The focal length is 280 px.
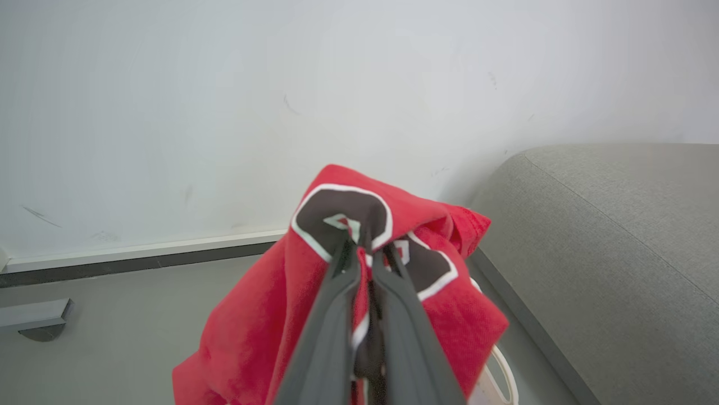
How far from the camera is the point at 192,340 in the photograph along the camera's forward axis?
0.519 m

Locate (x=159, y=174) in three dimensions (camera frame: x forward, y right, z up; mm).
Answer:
(508, -377, 76)

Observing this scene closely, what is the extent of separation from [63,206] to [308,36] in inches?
21.50

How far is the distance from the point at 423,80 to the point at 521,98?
27.2cm

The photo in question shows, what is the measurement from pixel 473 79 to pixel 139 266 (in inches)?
33.49

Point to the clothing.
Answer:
[436,271]

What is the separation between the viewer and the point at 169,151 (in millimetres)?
488

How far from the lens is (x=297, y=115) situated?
51.7cm

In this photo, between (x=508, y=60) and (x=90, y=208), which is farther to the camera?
(x=508, y=60)

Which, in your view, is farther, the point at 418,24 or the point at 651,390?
the point at 418,24

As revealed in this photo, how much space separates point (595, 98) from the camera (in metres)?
0.705

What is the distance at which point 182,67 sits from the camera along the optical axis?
417mm

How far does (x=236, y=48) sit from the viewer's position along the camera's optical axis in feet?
1.387

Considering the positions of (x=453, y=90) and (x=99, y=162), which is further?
(x=453, y=90)

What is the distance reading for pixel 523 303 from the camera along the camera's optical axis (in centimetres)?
55.5

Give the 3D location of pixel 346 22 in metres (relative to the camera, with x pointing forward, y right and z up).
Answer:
(0.444, -0.022, 0.316)

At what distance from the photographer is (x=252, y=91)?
0.469m

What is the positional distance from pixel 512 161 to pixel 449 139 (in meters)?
0.149
